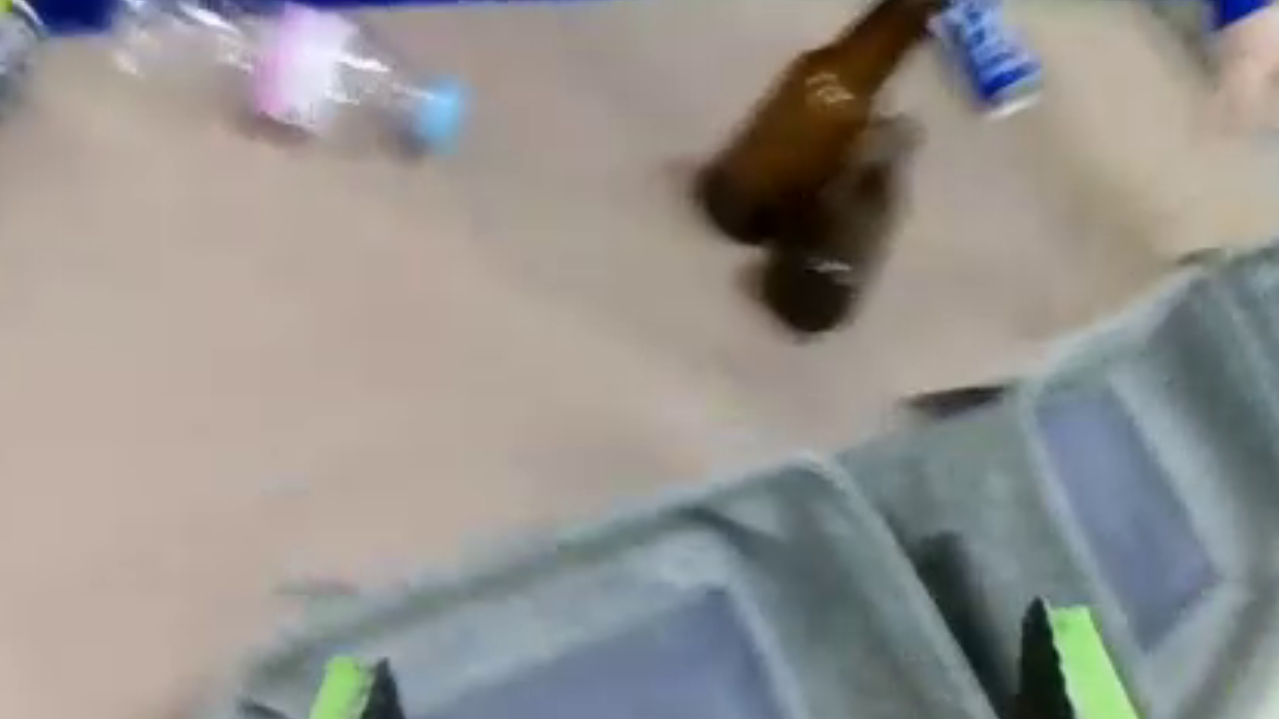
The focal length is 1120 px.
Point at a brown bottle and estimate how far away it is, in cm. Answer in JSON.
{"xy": [797, 137], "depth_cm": 56.3}
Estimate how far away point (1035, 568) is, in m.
0.48
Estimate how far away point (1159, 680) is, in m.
0.59
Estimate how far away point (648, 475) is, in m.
0.52
